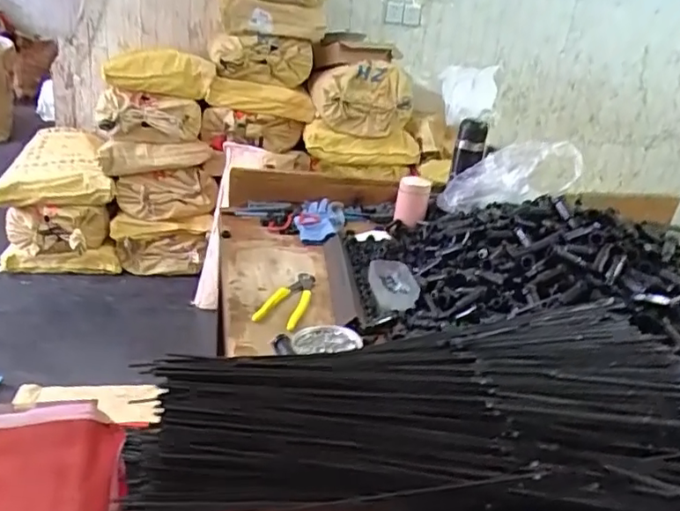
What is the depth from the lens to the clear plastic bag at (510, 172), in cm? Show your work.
Opposite edges: (438, 195), (583, 170)
True span across the view ≈ 29.3 cm
Span in the image = √((583 − 438)² + (195 − 170)²) = 147 px
Focal length ≈ 570 px
Depth = focal length × true span / span in the image = 570 × 29.3 / 147 = 113.6 cm
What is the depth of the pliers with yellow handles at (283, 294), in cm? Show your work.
Opposite edges: (256, 322), (305, 273)
True span across the view ≈ 10.7 cm
Span in the image = √((305 − 256)² + (322 − 273)²) = 69 px
Depth = focal length × true span / span in the image = 570 × 10.7 / 69 = 88.4 cm
